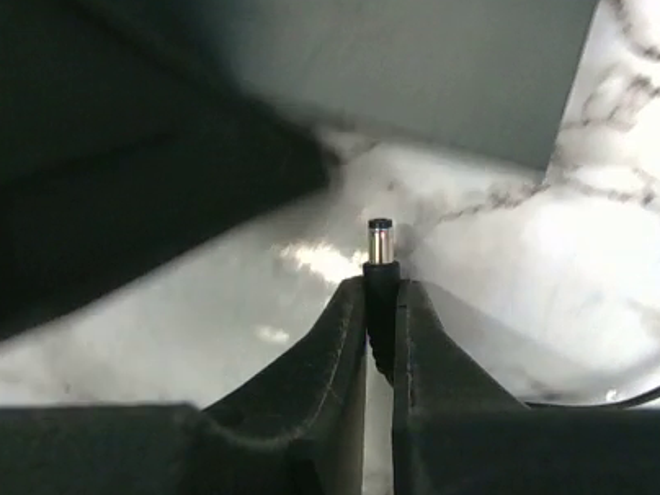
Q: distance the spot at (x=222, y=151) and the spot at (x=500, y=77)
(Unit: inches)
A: About 2.3 inches.
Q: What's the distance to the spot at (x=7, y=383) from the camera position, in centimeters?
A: About 19.6 centimeters.
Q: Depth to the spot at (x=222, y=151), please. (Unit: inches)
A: About 5.1 inches.
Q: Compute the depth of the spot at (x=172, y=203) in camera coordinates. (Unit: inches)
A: About 4.8 inches.
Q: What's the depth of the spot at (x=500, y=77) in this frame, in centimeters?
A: About 12.9 centimeters.
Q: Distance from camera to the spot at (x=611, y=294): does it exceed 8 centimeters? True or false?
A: True.
